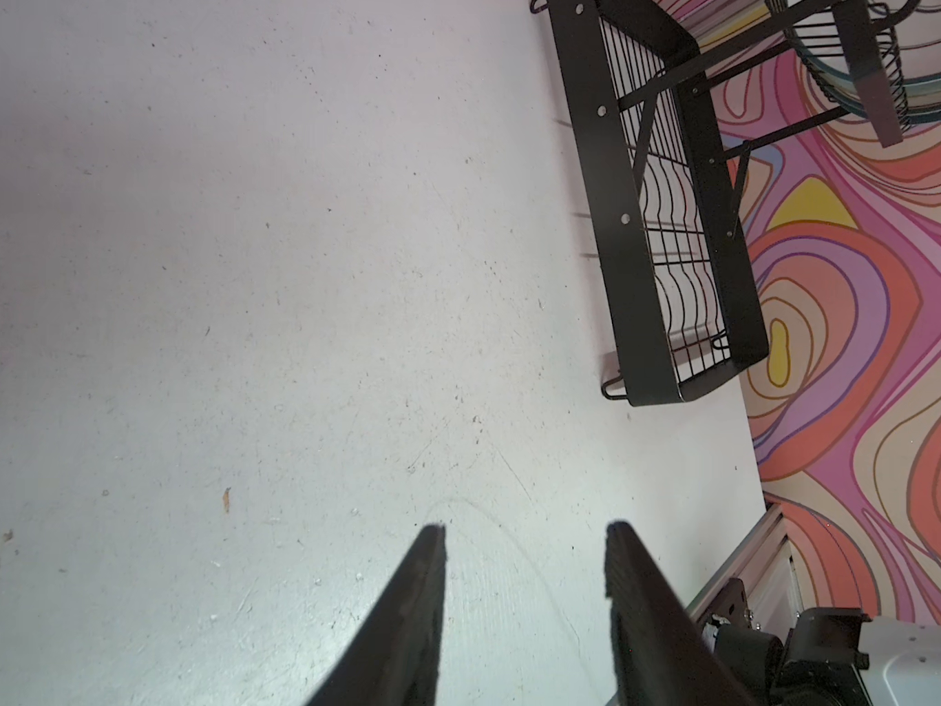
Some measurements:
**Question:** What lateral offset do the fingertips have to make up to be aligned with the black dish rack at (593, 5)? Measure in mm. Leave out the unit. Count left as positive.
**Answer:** -62

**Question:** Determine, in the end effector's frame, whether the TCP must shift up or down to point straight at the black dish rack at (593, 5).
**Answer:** up

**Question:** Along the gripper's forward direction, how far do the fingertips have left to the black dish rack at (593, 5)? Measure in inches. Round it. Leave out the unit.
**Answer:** 16

